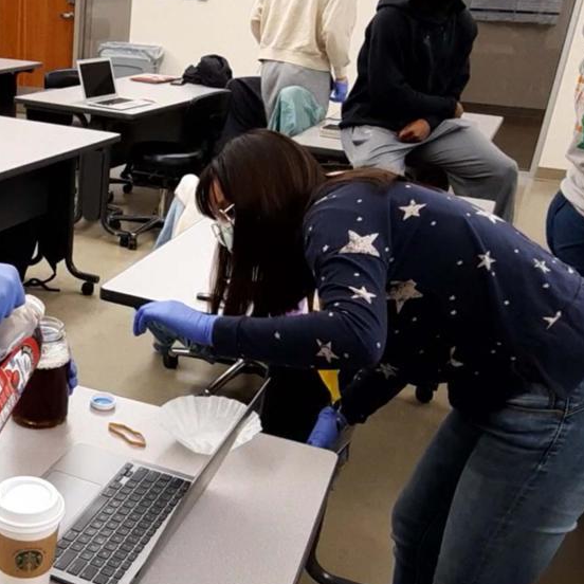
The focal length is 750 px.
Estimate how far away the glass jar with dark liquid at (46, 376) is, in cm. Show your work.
Edge pixels: (61, 321), (28, 428)
Actual size ≈ 17.2 cm
Size in pixels = √((61 - 28)² + (428 - 321)²) = 112 px
Depth = focal length × actual size / size in pixels = 750 × 17.2 / 112 = 115.2 cm
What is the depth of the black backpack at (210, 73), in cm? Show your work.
Edge pixels: (184, 70), (232, 78)
Actual size ≈ 31.4 cm
Size in pixels = √((232 - 184)² + (78 - 70)²) = 49 px
Depth = focal length × actual size / size in pixels = 750 × 31.4 / 49 = 480.6 cm
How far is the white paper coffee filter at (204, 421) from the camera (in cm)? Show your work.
Edge pixels: (161, 425), (261, 425)
Actual size ≈ 15.6 cm
Size in pixels = 261 - 161 = 100 px
Depth = focal length × actual size / size in pixels = 750 × 15.6 / 100 = 117.0 cm
